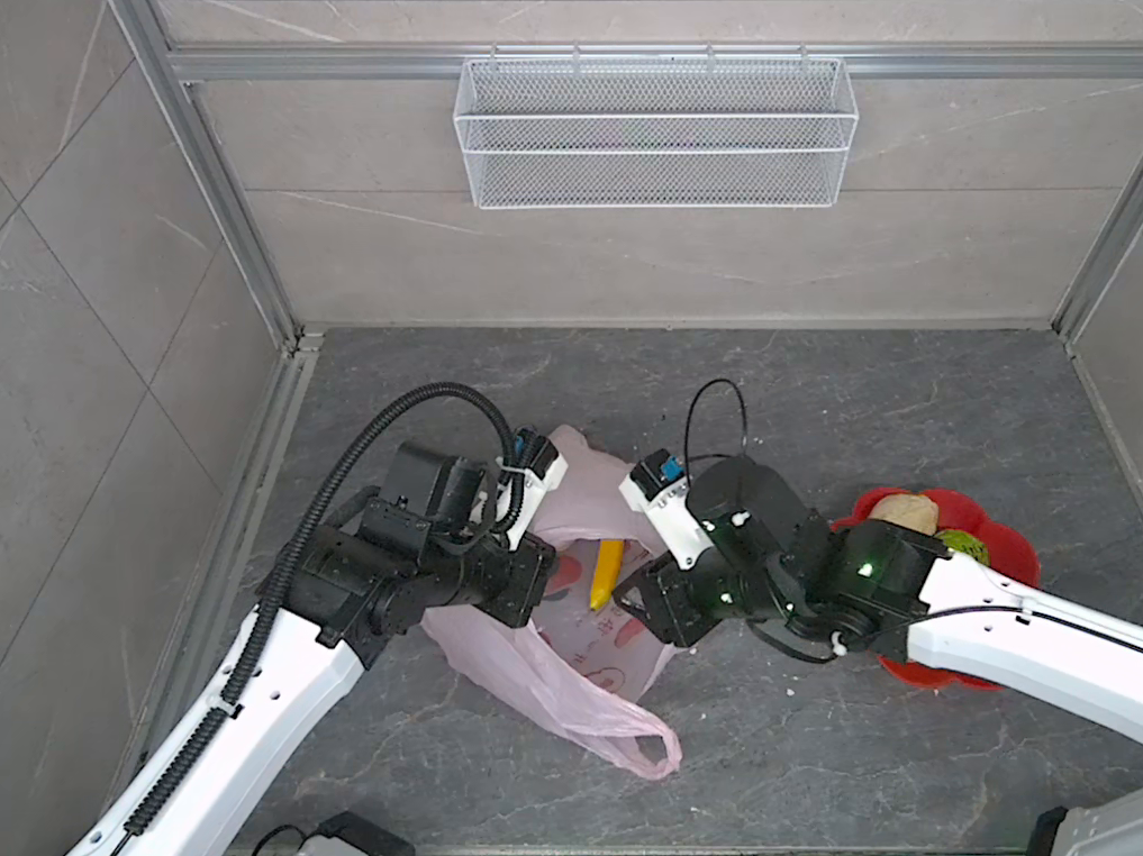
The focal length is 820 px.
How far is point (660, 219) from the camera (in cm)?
112.7
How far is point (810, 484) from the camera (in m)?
1.06
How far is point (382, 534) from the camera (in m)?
0.55
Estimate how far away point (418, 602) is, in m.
0.53
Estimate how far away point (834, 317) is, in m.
1.27
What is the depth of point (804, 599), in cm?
55.1
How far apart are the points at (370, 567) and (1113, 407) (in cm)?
110.4
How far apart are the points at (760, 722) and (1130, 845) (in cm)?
37.0
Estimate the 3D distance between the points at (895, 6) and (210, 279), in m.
0.90
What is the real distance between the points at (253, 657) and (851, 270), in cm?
95.4
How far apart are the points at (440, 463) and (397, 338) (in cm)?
72.4
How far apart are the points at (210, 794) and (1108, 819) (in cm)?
59.8
